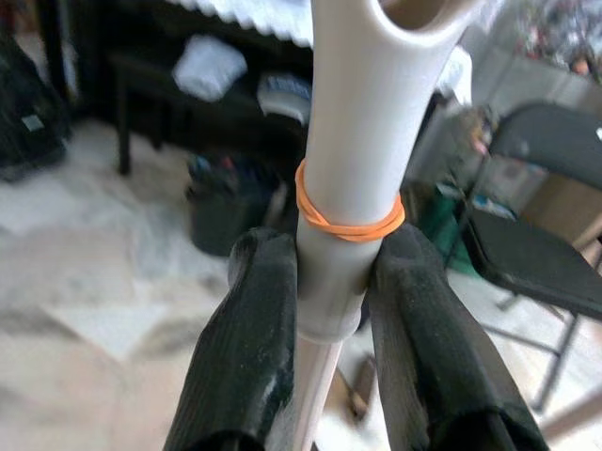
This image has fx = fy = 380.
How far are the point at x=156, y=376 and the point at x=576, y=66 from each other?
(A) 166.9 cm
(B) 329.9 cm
A
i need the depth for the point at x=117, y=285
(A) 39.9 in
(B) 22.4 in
A
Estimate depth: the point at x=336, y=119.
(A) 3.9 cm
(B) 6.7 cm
B
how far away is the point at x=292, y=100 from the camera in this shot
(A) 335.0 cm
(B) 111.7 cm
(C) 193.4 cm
B
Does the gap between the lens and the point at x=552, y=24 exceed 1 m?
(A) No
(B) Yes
B
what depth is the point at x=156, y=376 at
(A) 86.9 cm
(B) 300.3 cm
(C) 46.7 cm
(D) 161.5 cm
A
